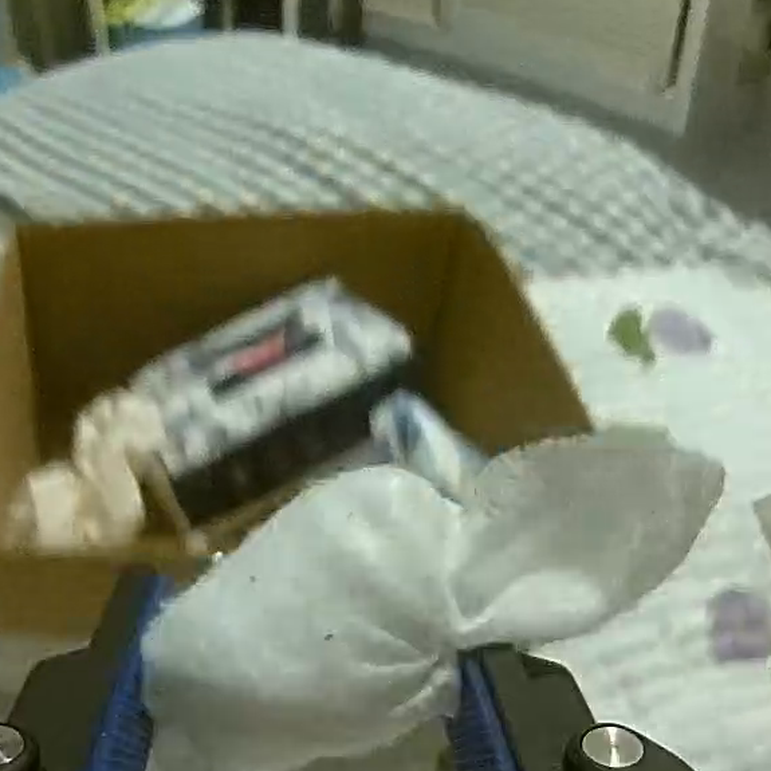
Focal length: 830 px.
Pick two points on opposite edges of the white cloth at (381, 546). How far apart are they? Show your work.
True span ≈ 2.7 cm
Edge pixels: (339, 476), (455, 666)
Apparent span = √((455 - 339)² + (666 - 476)²) = 223 px
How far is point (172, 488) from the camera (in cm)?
31.1
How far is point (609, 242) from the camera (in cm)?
52.0
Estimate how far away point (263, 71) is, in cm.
68.4
